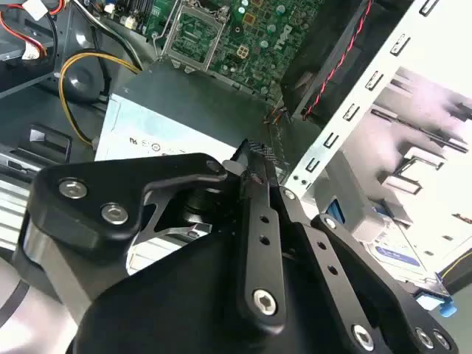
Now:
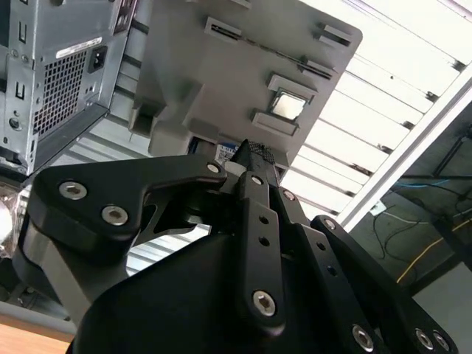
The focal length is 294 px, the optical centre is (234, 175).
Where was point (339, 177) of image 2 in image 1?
[443, 224]
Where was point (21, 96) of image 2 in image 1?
hidden
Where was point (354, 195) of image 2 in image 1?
[452, 239]
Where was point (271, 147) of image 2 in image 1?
[390, 202]
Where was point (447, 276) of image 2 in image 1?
out of view
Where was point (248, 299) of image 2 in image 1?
on the gripper
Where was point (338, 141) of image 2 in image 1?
[449, 195]
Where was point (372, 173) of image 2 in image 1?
out of view
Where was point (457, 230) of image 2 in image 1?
out of view
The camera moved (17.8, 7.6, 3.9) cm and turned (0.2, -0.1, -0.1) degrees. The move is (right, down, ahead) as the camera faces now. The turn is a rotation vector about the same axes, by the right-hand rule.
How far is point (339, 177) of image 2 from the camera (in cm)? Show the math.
In image 1: (443, 224)
Lens distortion: small
With the camera's turn undone = (443, 224) rotated by (-0.2, 0.1, 0.1) degrees = (444, 225)
Parallax in x = 444 − 339 = 105 px
Pixels from centre = 444 − 234 = 210 px
Depth = (focal length × move right − pixels from centre × move ahead) / parallax = (294 × 17.8 − 210 × 3.9) / 105 = (5233.2 − 819) / 105 = 4414.2 / 105 = 42.0 cm
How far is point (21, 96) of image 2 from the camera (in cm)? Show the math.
In image 1: hidden, so can't triangulate
Depth by eye ≈ 19.0 cm
